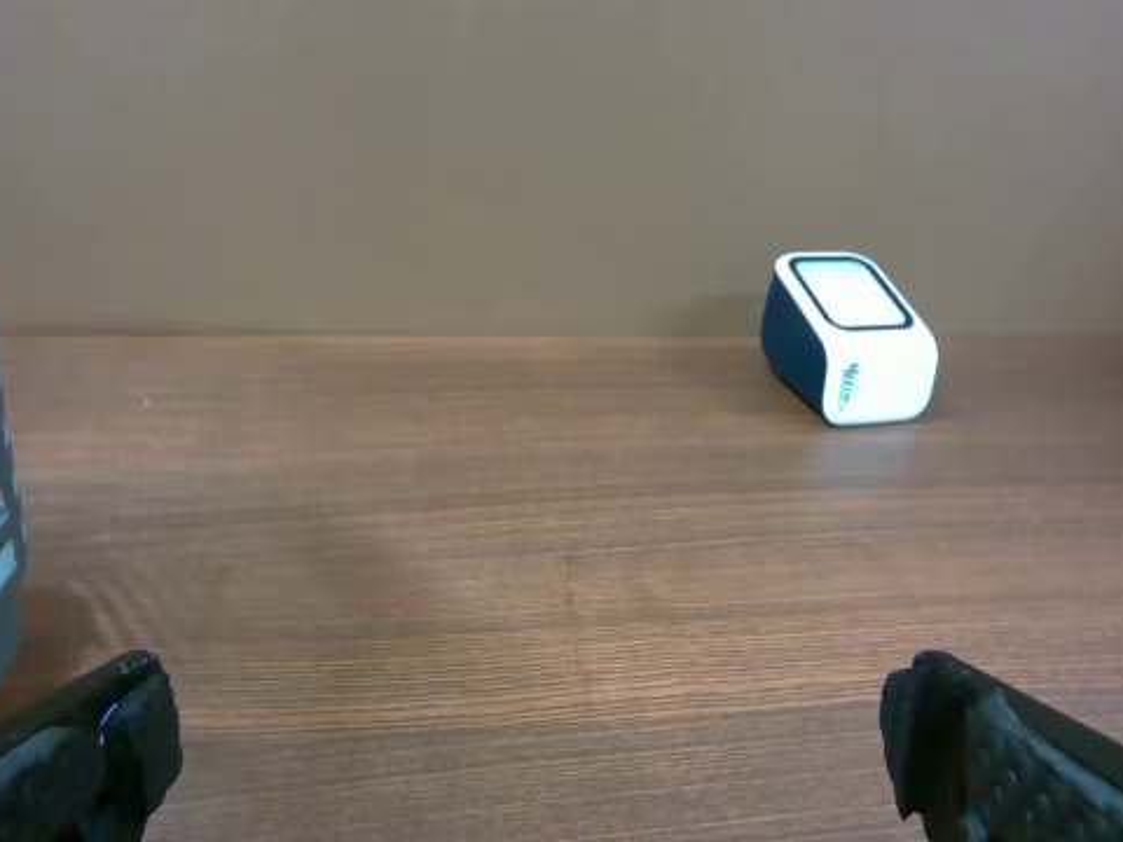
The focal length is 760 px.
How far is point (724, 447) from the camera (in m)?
0.49
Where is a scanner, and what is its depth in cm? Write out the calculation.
Location: (850, 340)
Edges: (761, 340), (934, 340)
Apparent span = 934 - 761 = 173 px
Physical span ≈ 11.9 cm
Distance from the camera = focal length · physical span / apparent span = 760 · 11.9 / 173 = 52.3 cm
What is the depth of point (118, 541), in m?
0.38
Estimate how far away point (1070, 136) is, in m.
0.61
